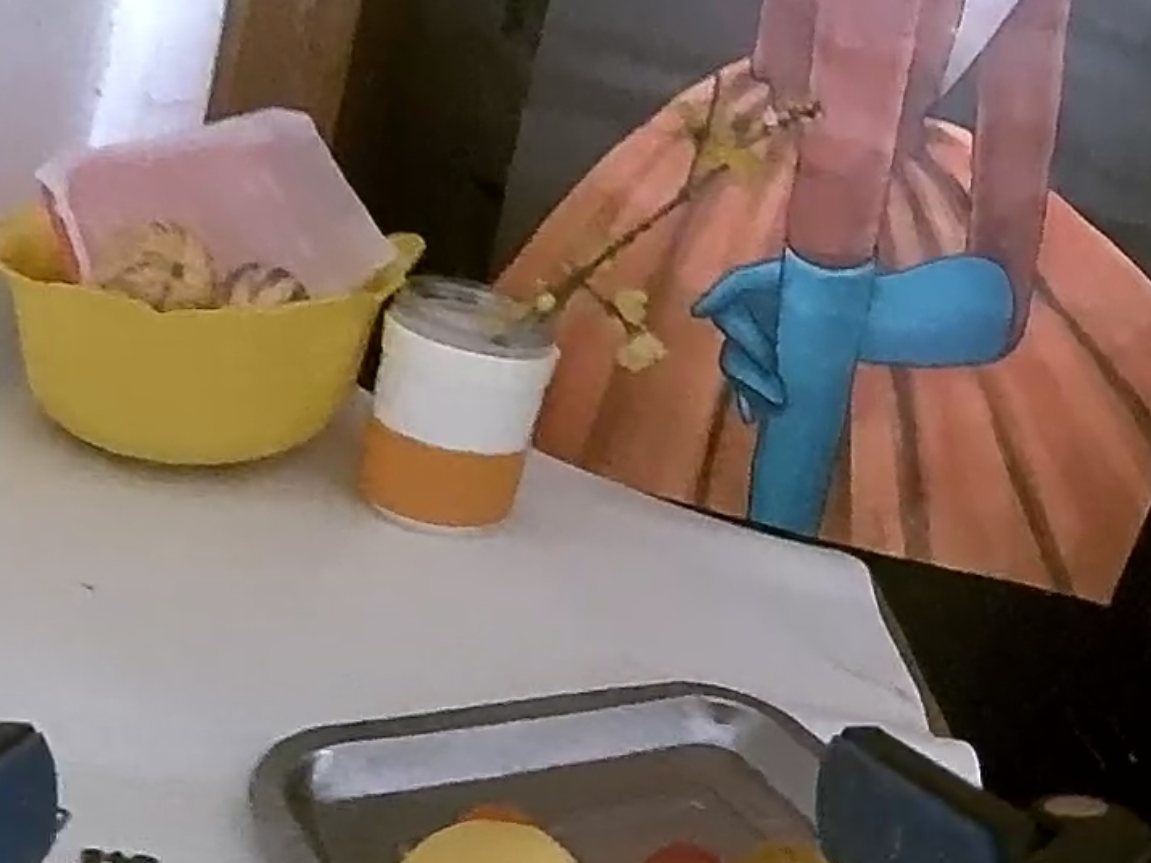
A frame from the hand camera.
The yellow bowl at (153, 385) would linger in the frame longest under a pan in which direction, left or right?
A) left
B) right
A)
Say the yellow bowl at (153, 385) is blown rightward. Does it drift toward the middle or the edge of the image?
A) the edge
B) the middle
B)
